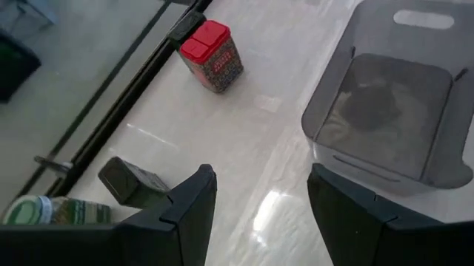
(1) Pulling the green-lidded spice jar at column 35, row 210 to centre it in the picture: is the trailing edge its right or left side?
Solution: Left
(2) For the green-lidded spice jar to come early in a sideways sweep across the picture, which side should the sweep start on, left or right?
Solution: Left
